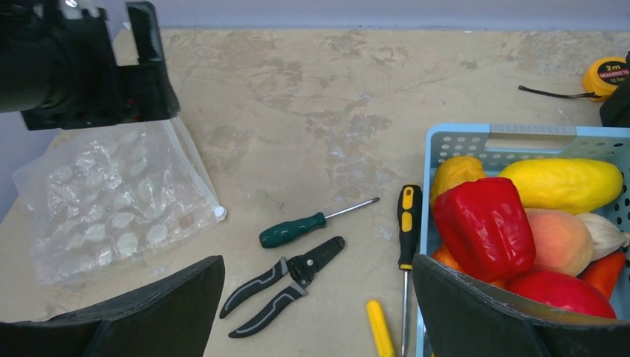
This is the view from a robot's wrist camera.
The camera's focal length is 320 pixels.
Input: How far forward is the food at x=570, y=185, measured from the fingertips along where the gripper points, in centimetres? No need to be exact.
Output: 15 centimetres from the fingertips.
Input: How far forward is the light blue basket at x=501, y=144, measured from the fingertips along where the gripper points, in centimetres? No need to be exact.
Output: 20 centimetres from the fingertips.
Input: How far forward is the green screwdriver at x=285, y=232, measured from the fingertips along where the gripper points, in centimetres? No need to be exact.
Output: 17 centimetres from the fingertips.
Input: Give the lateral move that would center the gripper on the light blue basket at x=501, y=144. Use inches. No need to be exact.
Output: That's 8 inches to the right.
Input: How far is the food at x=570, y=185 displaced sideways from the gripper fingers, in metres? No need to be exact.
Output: Something like 0.26 metres to the right.
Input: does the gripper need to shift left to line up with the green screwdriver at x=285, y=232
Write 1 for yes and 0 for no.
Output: 1
